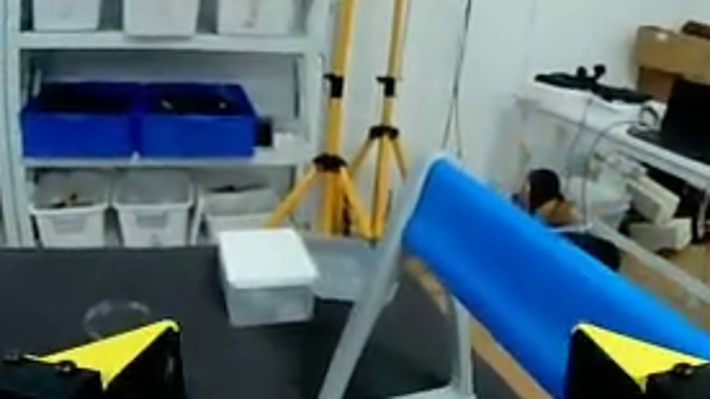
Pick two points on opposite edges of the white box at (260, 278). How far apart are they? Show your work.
Real span ≈ 10.6 cm
Opposite edges: (222, 278), (315, 278)
Span in the image = 315 - 222 = 93 px
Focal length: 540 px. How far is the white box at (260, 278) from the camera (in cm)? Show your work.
Depth = focal length · real span / span in the image = 540 · 10.6 / 93 = 61.5 cm
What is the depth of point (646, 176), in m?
2.924
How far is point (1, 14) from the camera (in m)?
1.460
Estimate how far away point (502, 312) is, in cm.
29.0
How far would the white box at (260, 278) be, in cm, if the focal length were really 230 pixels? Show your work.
Depth = focal length · real span / span in the image = 230 · 10.6 / 93 = 26.2 cm
